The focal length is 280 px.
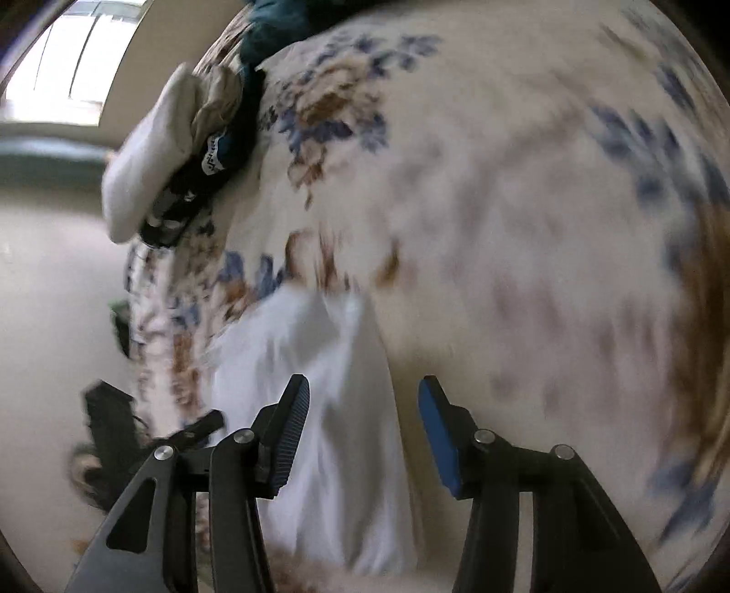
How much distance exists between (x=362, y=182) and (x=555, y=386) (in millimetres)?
183

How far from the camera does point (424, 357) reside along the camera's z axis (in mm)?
158

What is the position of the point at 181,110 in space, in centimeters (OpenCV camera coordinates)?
(-24.7, -27.3, 25.0)

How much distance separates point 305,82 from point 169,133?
18.4 centimetres

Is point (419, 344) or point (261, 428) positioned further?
point (419, 344)

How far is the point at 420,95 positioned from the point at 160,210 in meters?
0.392

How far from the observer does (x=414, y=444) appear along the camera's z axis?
0.157m

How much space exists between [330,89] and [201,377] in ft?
1.281

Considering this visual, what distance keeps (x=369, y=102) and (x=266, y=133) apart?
16.6cm

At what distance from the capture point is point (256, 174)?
29.1cm

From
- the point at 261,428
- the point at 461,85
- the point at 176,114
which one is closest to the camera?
the point at 261,428

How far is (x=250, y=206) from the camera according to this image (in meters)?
0.291

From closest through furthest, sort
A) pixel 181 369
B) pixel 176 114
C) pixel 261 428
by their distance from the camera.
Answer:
pixel 261 428 → pixel 176 114 → pixel 181 369

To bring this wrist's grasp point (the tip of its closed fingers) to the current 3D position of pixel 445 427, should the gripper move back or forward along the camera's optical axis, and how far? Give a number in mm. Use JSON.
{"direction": "back", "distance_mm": 48}

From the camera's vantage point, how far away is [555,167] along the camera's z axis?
0.112m

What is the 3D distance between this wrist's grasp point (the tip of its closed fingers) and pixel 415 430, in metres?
0.056

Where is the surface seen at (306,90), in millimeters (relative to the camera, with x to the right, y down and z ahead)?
(-64, -252, 245)

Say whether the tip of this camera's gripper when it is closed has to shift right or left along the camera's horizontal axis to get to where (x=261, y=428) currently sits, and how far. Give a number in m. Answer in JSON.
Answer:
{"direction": "left", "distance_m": 0.034}

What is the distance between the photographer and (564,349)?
0.366 ft

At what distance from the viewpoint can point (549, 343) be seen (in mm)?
117

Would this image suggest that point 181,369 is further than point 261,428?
Yes

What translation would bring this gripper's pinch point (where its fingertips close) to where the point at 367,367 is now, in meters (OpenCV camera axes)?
(0.002, 0.000, 0.043)

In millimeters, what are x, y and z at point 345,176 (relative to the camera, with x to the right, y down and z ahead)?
(-14, -105, 204)

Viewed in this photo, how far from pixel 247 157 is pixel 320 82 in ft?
0.442

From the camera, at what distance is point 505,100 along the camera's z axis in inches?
4.92

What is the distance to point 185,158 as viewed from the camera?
27.0 centimetres

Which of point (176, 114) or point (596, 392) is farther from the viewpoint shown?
point (176, 114)
